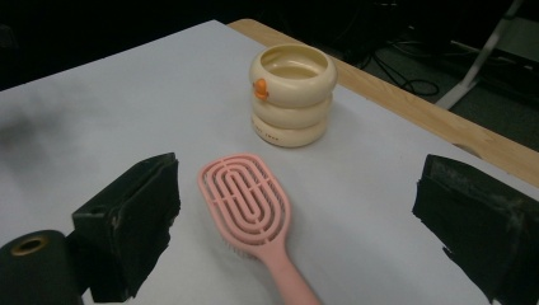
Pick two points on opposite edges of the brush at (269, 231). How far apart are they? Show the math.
Actual span ≈ 5.5 cm
Opposite edges: (235, 248), (290, 221)
Apparent span = √((290 − 235)² + (248 − 221)²) = 61 px
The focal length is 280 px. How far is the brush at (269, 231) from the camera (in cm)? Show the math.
Depth = focal length × actual span / apparent span = 280 × 5.5 / 61 = 25.2 cm
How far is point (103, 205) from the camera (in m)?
0.06
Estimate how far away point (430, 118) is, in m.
0.43
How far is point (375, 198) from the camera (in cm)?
30.7
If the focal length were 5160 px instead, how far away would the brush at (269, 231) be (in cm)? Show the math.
Depth = focal length × actual span / apparent span = 5160 × 5.5 / 61 = 465.2 cm
